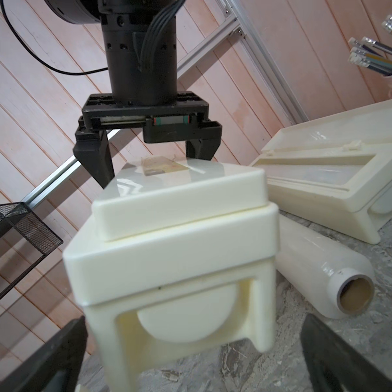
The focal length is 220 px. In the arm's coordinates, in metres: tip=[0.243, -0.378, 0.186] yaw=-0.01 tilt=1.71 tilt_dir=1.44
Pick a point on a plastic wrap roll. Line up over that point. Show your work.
Plastic wrap roll: pixel (322, 268)
Spot straight below the gripper: (192, 325)
Offset right in the image ≈ 0.069 m
Offset up in the image ≈ 0.111 m
Image right, in the arm's axes = (cos(yaw), sin(yaw)) = (cos(-0.01), sin(-0.01)) = (1.000, -0.010)
Image up, in the arm's axes = (-sin(yaw), cos(yaw)) = (0.010, 1.000)
Move = offset right * image right + offset up * image up = 0.069 * (1.000, -0.010) + 0.111 * (0.010, 1.000) = (0.070, 0.110) m
New position = tip + move = (0.243, -0.378) + (0.070, 0.110) = (0.313, -0.268) m
Distance to move = sqrt(0.070^2 + 0.110^2) = 0.130 m
Lined up before moving (within 0.02 m)? 0.130 >= 0.02, so no
